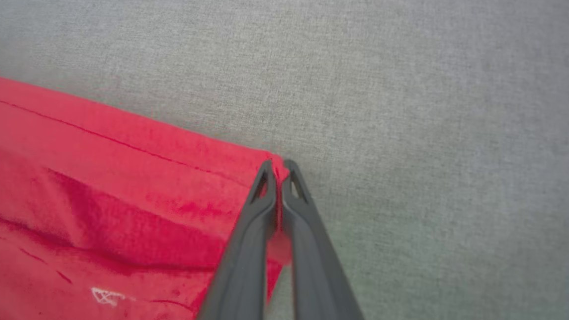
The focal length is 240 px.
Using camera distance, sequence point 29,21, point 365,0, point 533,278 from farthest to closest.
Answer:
point 29,21
point 365,0
point 533,278

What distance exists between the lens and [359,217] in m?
0.136

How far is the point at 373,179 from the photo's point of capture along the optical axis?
140 mm

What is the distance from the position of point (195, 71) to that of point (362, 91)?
0.116 metres

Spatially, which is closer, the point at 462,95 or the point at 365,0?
the point at 462,95

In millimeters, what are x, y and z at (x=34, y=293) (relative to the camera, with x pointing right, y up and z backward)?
(-146, -79, -131)

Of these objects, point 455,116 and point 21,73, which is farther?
point 21,73

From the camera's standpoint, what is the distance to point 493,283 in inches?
4.90

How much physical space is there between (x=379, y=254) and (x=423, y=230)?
2.7cm

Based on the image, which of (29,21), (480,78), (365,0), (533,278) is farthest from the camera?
(29,21)

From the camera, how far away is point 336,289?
2.23 inches

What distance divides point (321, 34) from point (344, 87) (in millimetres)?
45

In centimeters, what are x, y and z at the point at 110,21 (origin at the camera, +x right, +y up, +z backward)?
(-14.7, 11.7, -19.3)

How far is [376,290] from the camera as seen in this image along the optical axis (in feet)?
0.420

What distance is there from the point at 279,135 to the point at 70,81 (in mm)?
171

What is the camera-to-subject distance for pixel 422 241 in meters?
0.131

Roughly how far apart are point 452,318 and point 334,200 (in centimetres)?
8.2

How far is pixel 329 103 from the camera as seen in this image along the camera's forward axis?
0.505ft

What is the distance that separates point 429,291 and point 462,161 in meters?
0.072

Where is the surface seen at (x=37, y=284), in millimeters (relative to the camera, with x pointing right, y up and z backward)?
(-144, -73, -132)

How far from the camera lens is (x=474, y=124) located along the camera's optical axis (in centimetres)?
14.2

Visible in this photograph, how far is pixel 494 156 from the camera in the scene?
0.137 meters
